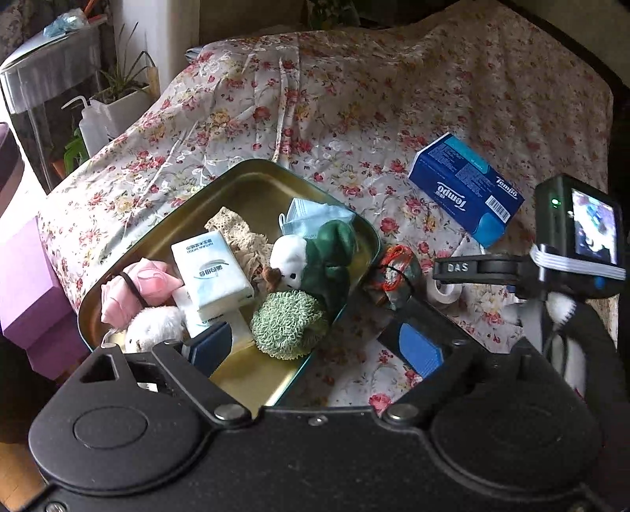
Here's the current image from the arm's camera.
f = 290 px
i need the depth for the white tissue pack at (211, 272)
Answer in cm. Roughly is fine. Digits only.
24
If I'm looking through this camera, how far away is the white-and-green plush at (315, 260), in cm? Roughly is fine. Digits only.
25
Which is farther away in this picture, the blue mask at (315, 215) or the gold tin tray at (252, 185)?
gold tin tray
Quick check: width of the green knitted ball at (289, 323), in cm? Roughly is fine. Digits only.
6
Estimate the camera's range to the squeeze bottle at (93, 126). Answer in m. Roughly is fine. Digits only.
0.47
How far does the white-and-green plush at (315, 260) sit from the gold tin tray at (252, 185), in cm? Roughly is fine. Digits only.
17
